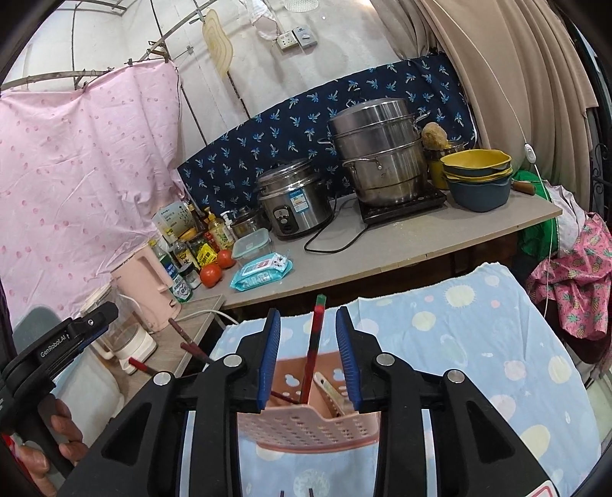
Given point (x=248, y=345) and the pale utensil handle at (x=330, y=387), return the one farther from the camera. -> pale utensil handle at (x=330, y=387)
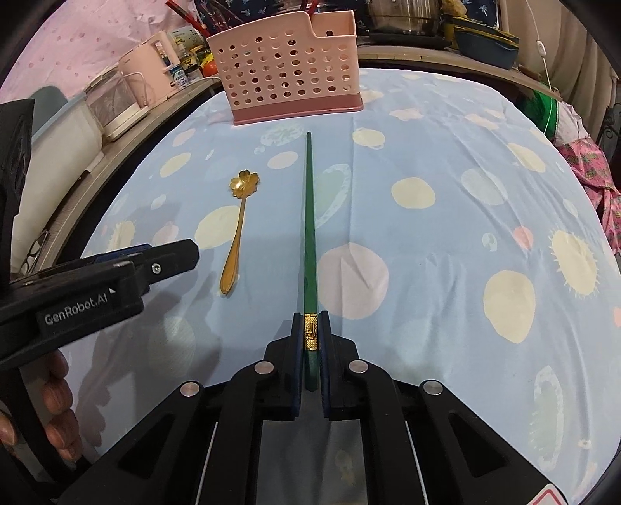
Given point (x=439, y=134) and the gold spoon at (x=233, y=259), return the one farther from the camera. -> point (x=439, y=134)
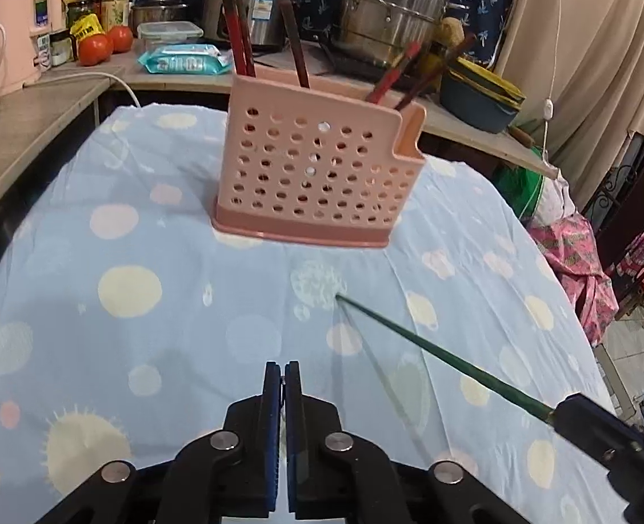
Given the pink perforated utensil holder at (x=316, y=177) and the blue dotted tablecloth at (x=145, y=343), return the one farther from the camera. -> pink perforated utensil holder
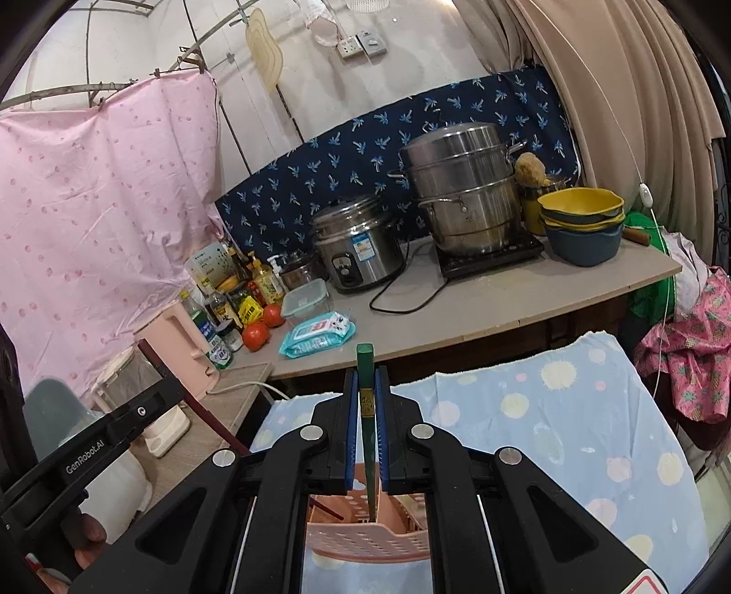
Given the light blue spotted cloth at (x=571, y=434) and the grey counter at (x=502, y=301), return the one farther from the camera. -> grey counter
